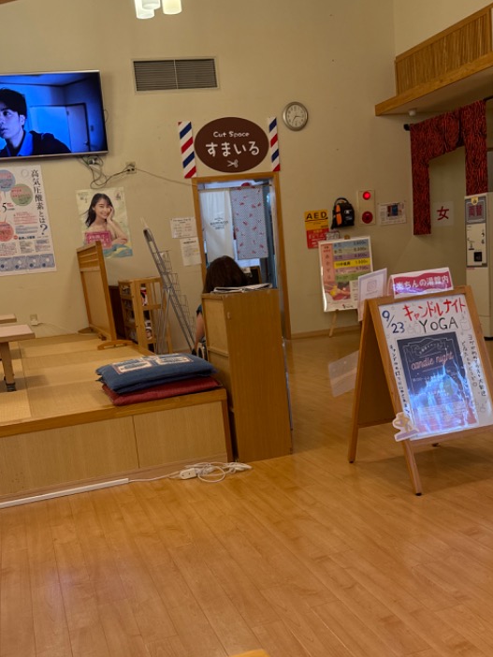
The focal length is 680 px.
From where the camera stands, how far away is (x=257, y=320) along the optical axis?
3614 mm

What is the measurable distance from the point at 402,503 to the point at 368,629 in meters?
1.01

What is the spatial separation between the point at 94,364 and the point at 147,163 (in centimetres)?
336

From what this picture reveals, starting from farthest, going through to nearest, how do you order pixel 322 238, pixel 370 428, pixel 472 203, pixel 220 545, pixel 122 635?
1. pixel 322 238
2. pixel 472 203
3. pixel 370 428
4. pixel 220 545
5. pixel 122 635

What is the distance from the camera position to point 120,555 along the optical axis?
2.61 meters

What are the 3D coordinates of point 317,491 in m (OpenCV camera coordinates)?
(0.33, 0.76, 3.12)

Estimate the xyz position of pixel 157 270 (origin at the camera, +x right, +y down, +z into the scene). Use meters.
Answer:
(-1.02, -0.65, 7.90)

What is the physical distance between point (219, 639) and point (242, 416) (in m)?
1.75

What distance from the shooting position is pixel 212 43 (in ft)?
26.2

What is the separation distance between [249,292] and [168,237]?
449 centimetres

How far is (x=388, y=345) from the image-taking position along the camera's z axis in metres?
3.09

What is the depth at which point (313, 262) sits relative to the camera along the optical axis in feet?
27.8

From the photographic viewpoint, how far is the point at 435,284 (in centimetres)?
333

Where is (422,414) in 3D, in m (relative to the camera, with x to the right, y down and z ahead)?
(0.79, 0.39, 3.07)

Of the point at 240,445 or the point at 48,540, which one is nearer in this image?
the point at 48,540

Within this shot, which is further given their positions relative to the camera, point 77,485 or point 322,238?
point 322,238

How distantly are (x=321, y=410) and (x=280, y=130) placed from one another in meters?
4.55

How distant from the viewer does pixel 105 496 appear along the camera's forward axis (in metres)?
3.31

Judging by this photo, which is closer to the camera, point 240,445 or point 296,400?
point 240,445

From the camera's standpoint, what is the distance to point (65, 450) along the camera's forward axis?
11.1ft

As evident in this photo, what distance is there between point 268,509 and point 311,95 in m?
6.46

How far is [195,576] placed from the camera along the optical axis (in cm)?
237

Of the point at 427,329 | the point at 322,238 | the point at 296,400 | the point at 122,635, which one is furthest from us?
the point at 322,238
